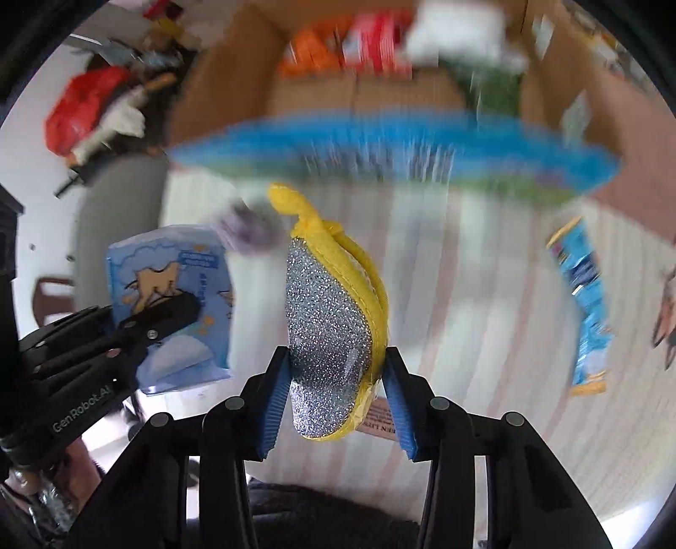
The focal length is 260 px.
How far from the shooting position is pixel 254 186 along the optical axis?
0.906 feet

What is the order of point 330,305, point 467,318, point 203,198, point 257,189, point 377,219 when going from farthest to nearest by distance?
1. point 203,198
2. point 257,189
3. point 377,219
4. point 467,318
5. point 330,305

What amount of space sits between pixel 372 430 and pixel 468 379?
0.373 feet

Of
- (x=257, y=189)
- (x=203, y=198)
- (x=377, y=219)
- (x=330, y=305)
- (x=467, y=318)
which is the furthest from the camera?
(x=203, y=198)

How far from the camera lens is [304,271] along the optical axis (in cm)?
11.4

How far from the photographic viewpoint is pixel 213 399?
0.327m

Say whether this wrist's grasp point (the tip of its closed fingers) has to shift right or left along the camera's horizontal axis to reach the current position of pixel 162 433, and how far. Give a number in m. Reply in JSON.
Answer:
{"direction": "left", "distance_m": 0.055}

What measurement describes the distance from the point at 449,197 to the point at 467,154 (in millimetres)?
80

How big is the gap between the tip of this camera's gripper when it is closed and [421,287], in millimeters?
124

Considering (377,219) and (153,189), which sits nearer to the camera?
(377,219)

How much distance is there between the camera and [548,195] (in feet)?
0.481

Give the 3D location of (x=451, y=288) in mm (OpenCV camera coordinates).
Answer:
(101, 2, 213)

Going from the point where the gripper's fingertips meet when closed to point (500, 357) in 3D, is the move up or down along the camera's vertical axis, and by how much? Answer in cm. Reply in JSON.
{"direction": "down", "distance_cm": 2.8}

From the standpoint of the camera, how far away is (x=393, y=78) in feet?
0.676

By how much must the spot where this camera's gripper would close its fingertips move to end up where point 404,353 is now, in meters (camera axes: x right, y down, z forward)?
(0.062, 0.026, 0.102)

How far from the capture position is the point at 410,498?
235 mm

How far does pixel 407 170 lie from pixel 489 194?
0.081 meters

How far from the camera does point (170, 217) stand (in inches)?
13.30

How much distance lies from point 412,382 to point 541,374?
7.94 inches

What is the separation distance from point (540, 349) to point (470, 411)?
91 millimetres

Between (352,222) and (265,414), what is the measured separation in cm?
19.9

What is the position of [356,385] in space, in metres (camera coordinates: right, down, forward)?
(0.009, 0.041, 0.104)

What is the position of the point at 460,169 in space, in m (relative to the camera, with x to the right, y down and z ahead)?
(0.089, -0.083, 0.156)

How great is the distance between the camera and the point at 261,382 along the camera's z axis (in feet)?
0.287

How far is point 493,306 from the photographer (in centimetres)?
20.0

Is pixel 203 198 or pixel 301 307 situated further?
pixel 203 198

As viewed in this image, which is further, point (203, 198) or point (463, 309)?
point (203, 198)
